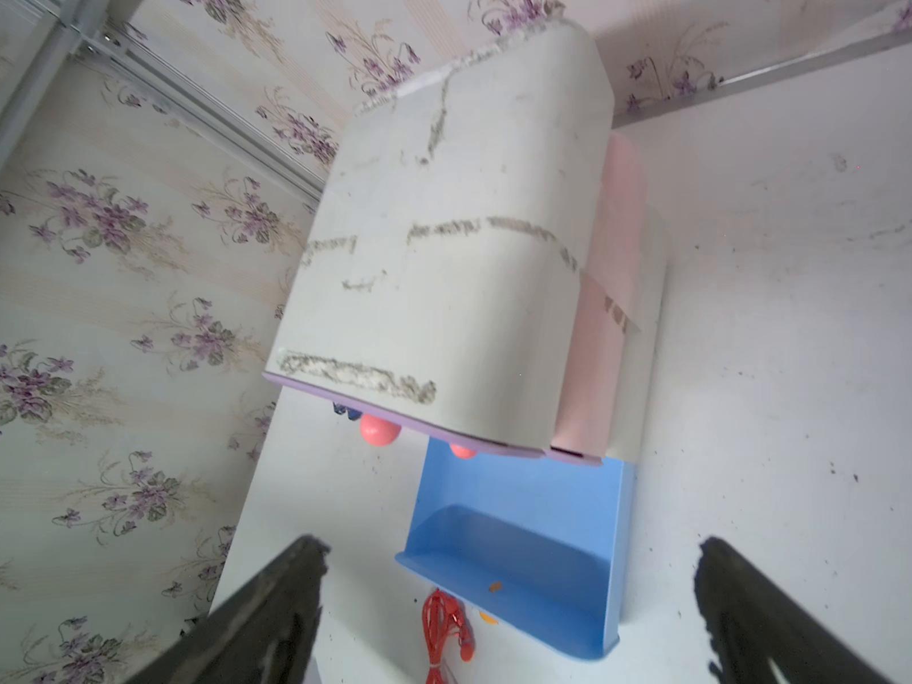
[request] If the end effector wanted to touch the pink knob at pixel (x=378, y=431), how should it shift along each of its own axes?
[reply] Left 6.8 cm, down 4.9 cm, forward 10.6 cm.
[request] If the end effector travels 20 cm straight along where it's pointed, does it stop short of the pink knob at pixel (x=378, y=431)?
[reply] No.
